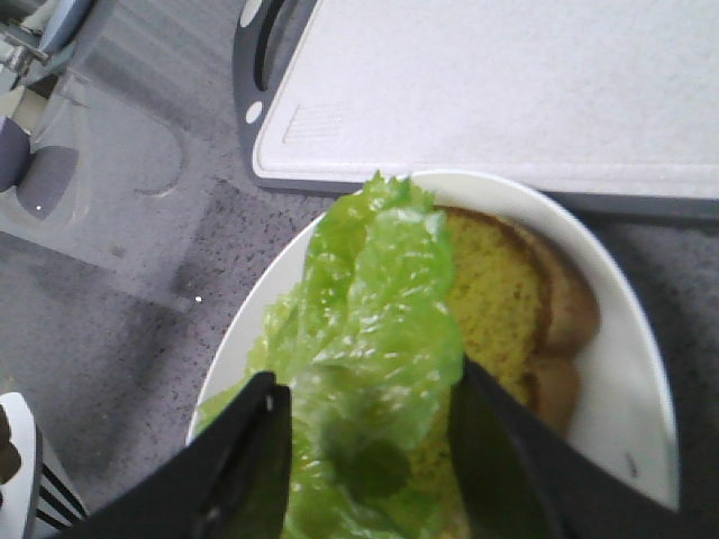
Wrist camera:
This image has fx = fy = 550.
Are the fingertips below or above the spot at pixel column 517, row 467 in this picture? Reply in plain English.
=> The fingertips appear above the spot at pixel column 517, row 467 in the picture.
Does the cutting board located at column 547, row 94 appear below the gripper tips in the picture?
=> No.
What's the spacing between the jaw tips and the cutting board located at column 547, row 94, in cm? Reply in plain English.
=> Measured from the fingertips, the cutting board located at column 547, row 94 is 13.0 cm away.
